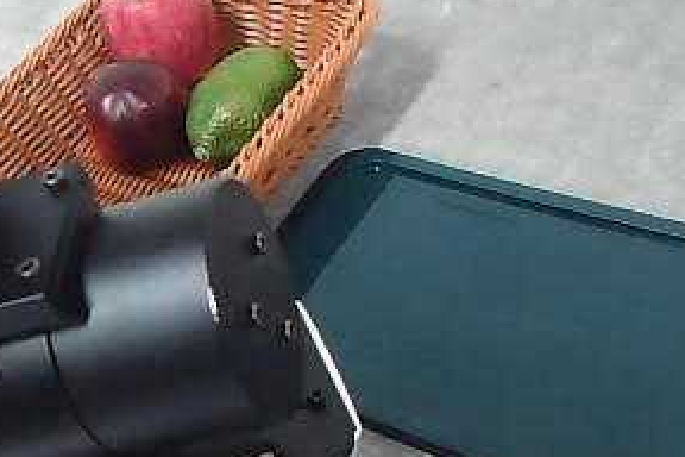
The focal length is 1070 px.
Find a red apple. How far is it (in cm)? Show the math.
Position in the image: (158, 13)
Endpoints: (115, 53), (213, 4)
Apparent size = √((213 - 115)² + (53 - 4)²) = 110 px
Real size ≈ 6.5 cm
Depth = focal length × real size / apparent size = 1070 × 6.5 / 110 = 63.2 cm
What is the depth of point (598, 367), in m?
0.478
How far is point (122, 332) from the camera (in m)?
0.249
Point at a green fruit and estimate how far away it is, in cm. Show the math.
Position in the image: (246, 84)
Endpoints: (192, 147), (279, 48)
Apparent size = √((279 - 192)² + (147 - 48)²) = 132 px
Real size ≈ 7.3 cm
Depth = focal length × real size / apparent size = 1070 × 7.3 / 132 = 59.2 cm
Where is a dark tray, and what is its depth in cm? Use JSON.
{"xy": [617, 362], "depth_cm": 47.7}
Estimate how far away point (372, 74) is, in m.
0.661
